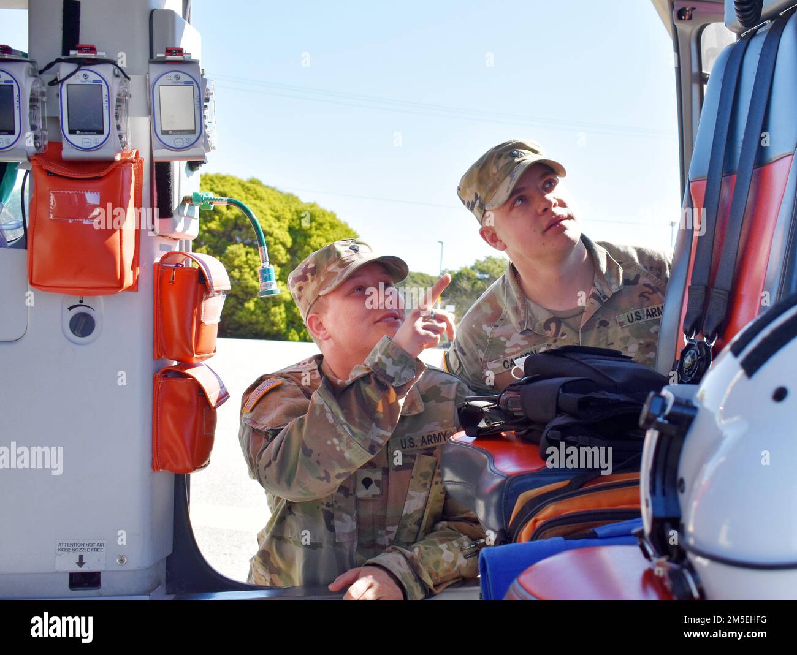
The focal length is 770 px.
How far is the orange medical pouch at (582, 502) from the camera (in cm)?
122.4
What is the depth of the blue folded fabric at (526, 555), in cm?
103.6
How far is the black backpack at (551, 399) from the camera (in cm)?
139.0
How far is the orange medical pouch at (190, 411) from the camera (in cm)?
206.6
